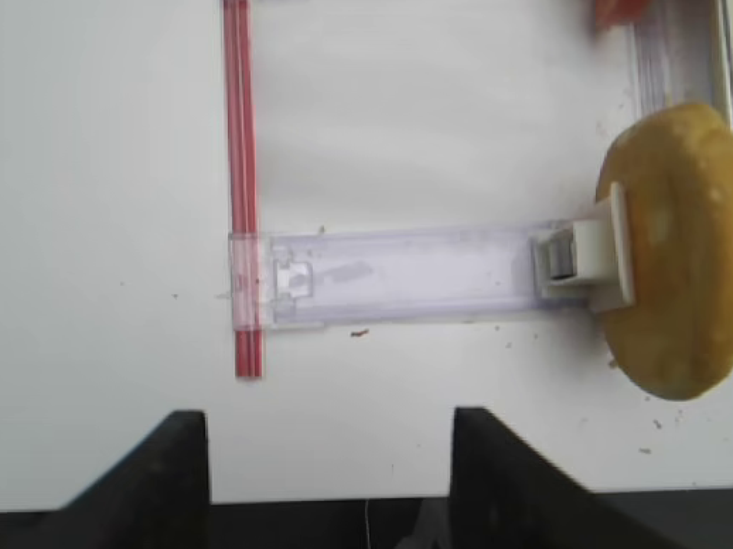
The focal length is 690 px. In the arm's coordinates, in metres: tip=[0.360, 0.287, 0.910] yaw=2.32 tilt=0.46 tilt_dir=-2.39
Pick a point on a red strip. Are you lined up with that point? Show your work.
Red strip: at (237, 48)
Where the gripper would land: (326, 404)
Gap right in the image ≈ -0.035 m
Gap up in the image ≈ 0.144 m
Image right, in the arm's axes = (cos(yaw), sin(yaw)) = (cos(2.32), sin(2.32)) = (-0.681, 0.732)
Image up, in the arm's axes = (-sin(yaw), cos(yaw)) = (-0.732, -0.681)
Move = gap right · image right + gap up · image up = -0.035 · (-0.681, 0.732) + 0.144 · (-0.732, -0.681) = (-0.082, -0.124) m
New position = tip + move = (0.360, 0.287) + (-0.082, -0.124) = (0.278, 0.163) m
Length of the move = √((-0.082)² + (-0.124)²) = 0.149 m
Lined up (within 0.02 m)? 0.149 ≥ 0.02, so no
